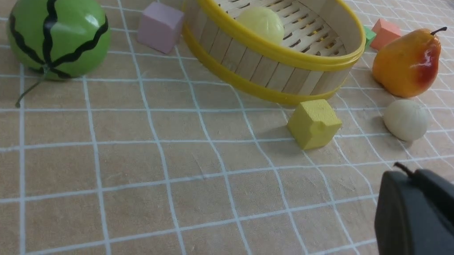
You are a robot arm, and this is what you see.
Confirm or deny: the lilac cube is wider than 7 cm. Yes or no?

no

